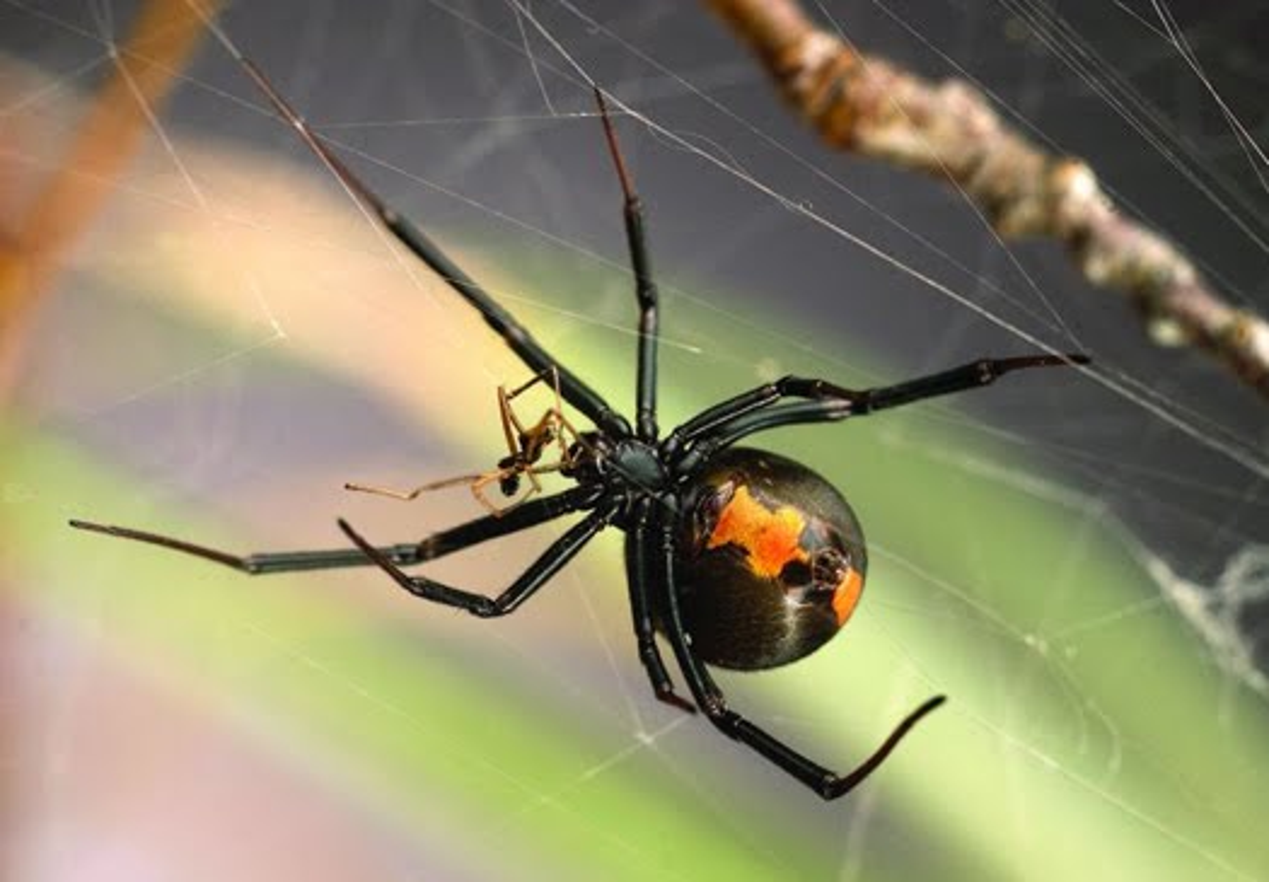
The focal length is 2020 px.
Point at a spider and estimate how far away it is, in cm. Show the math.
Pixel: (665, 496)
Opposite edges: (223, 39), (941, 699)
Span in the image = sqrt((941 - 223)**2 + (699 - 39)**2) = 975 px
Actual span ~ 3.4 cm
Distance from the camera = focal length * actual span / span in the image = 2020 * 3.4 / 975 = 7.0 cm
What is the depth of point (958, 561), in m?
0.094
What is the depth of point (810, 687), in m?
0.089
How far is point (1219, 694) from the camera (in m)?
0.095
